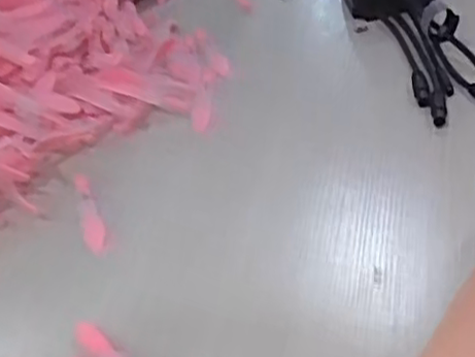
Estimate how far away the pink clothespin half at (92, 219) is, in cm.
47.5
